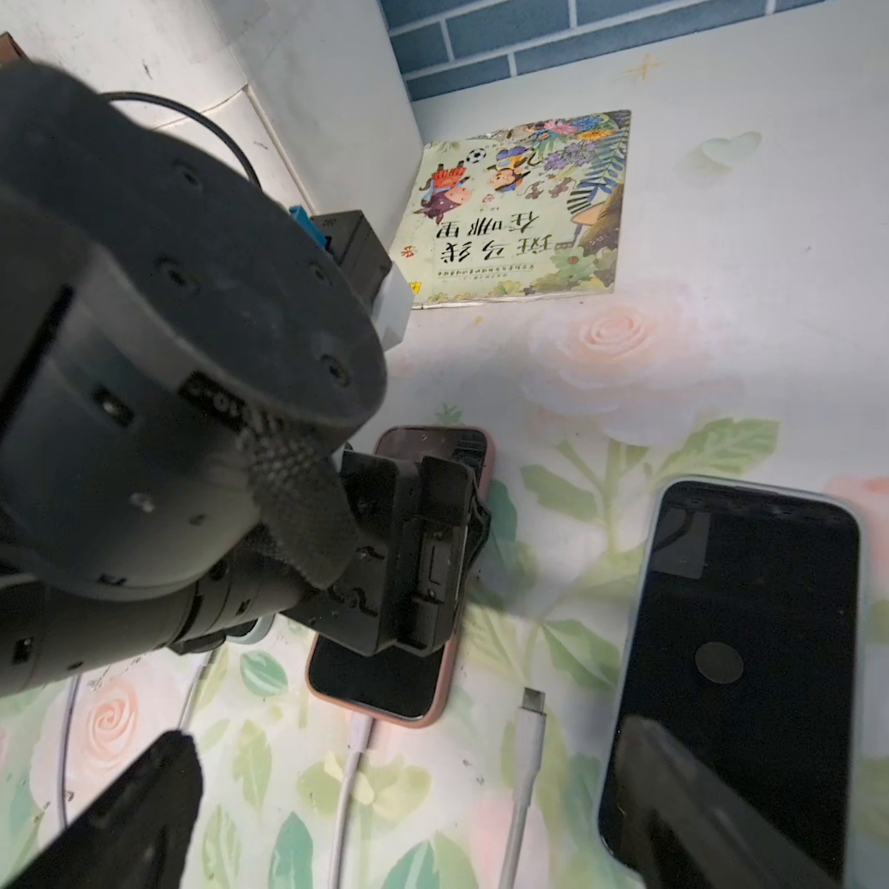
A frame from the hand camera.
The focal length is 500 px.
The off-center distance of the phone at 741,664 from the gripper centerline is 13.2 centimetres right.
Relative to the camera, the phone at 741,664 sits at a depth of 19.2 centimetres.
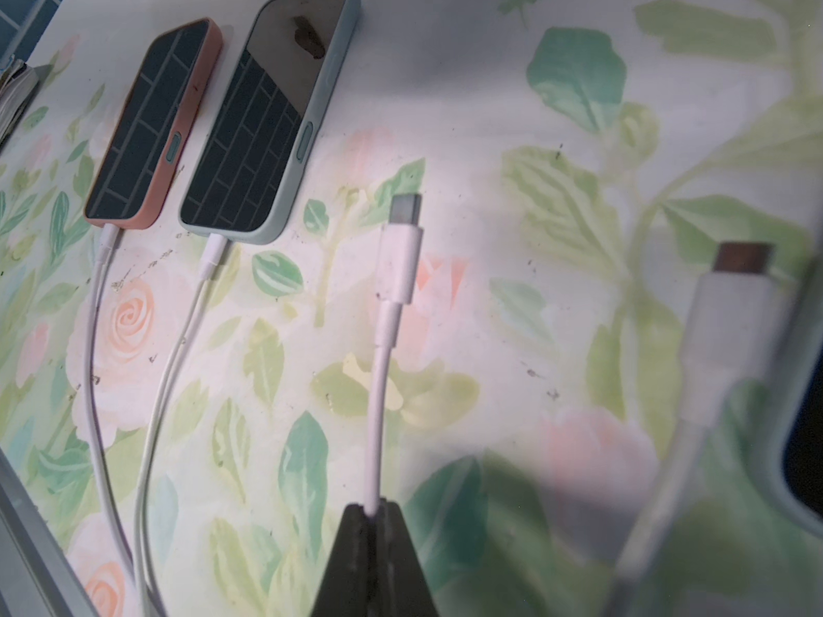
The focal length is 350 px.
The off-center distance of the phone at 256,152 from the gripper centerline is 5.8 centimetres left.
Relative to the camera, the phone at 256,152 sits at a depth of 18.6 centimetres.
